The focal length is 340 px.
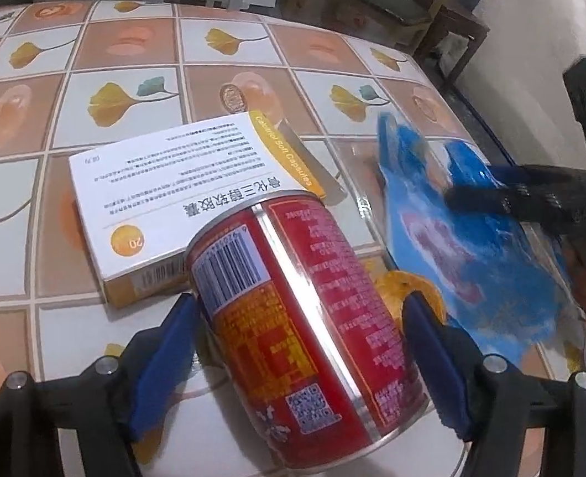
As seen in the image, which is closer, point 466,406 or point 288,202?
point 466,406

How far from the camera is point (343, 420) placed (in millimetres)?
89

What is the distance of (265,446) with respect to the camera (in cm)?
12.9

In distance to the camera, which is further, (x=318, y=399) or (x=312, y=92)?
(x=312, y=92)

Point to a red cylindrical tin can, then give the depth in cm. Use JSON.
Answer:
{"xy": [310, 329], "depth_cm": 9.9}

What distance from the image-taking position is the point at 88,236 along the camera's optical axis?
0.402 ft

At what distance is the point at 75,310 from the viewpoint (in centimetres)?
13.3

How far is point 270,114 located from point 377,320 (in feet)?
0.62

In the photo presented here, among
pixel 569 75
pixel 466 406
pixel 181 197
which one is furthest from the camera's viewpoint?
pixel 569 75

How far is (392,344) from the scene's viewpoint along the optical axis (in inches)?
4.10

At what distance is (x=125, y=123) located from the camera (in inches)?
7.88

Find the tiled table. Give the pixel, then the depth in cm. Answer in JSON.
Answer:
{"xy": [25, 125], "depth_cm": 17.2}

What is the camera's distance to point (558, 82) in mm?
1019

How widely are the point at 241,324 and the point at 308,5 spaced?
4.684 ft

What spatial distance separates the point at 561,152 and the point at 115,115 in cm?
155.6

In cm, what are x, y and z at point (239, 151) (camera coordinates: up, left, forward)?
(4.5, 2.8, 17.0)

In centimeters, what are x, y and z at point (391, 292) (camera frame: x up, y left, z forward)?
(-2.7, -4.9, 16.2)

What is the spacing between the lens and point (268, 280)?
0.11 metres
